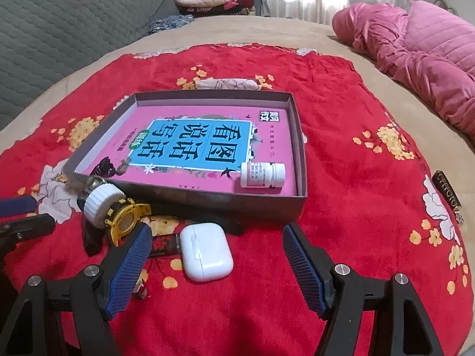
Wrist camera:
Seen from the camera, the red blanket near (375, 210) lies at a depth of 7.9 inches.
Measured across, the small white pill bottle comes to 1.0 inches.
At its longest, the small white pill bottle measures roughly 1.8 inches.
